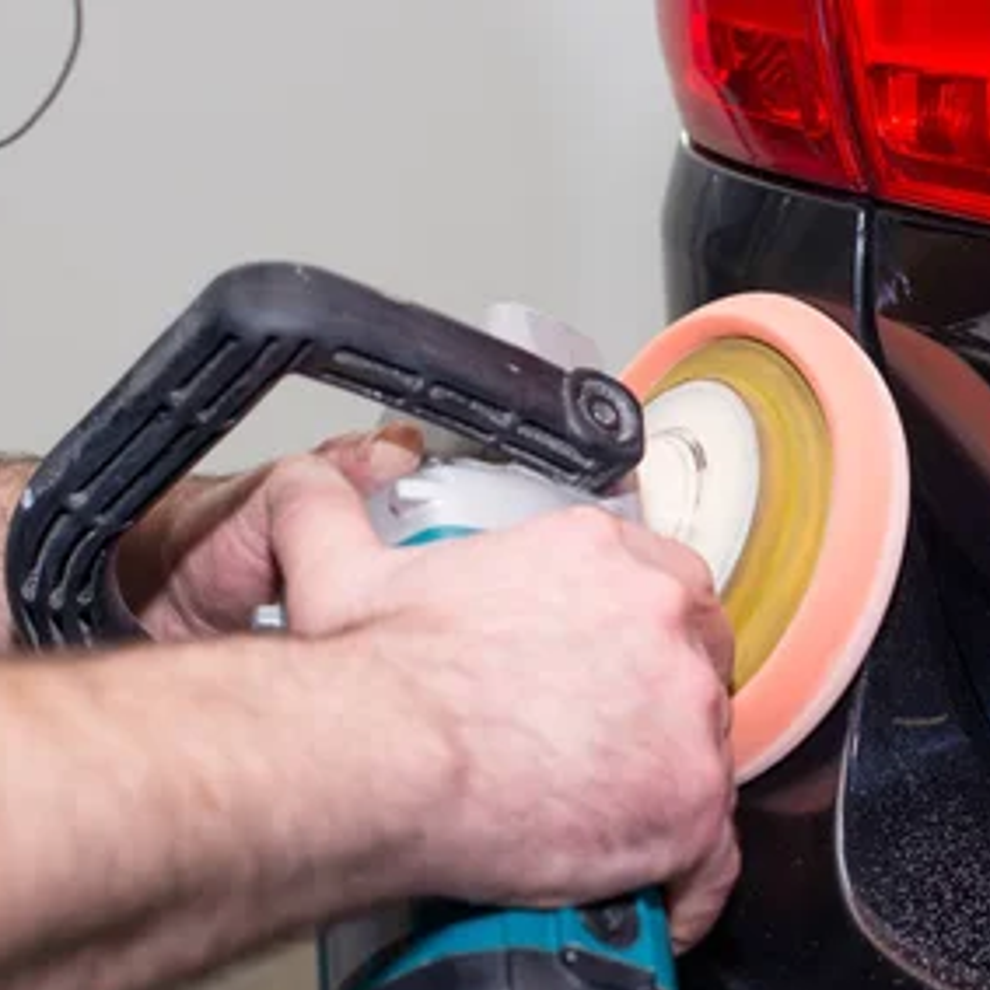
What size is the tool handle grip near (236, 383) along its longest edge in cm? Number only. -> 19
